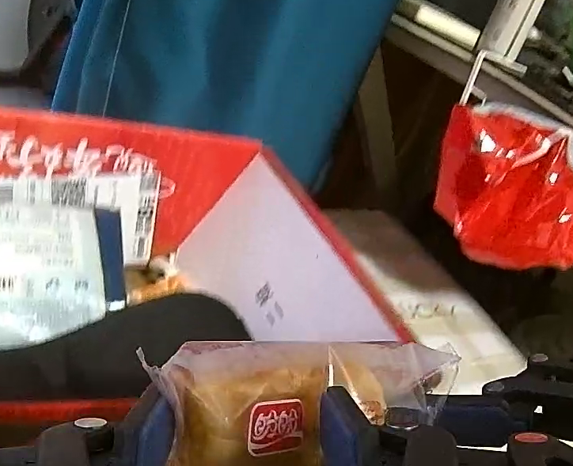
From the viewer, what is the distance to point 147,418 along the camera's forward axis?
10.9 centimetres

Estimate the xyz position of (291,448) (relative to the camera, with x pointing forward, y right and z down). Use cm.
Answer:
(13.9, 0.2, 5.3)

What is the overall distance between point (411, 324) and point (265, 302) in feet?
0.735

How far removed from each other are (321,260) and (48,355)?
16.4cm

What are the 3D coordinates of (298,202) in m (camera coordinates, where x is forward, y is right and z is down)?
(0.379, 0.008, -0.020)

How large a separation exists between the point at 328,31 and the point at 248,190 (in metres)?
0.201

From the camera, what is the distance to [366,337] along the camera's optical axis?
12.20 inches

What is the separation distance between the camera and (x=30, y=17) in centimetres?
171.4

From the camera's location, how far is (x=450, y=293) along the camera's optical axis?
2.040 feet

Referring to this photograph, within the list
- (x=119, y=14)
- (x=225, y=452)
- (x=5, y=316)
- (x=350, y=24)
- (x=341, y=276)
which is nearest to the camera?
(x=225, y=452)

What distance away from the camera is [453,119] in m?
0.454

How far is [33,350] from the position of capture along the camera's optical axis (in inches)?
11.25

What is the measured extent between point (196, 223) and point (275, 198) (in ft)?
0.236

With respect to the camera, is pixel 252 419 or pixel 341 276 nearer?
pixel 252 419

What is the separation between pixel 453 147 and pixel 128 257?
270mm

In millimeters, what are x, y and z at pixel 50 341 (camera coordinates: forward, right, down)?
(295, -126, 58)

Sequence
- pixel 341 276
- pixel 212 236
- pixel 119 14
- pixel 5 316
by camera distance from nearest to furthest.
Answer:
pixel 5 316, pixel 341 276, pixel 212 236, pixel 119 14

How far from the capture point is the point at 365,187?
3.121 ft

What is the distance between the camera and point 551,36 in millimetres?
638

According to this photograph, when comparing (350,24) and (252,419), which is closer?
(252,419)

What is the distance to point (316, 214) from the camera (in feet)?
1.207

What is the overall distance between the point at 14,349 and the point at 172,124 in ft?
1.064

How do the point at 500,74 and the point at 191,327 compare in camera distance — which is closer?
the point at 191,327
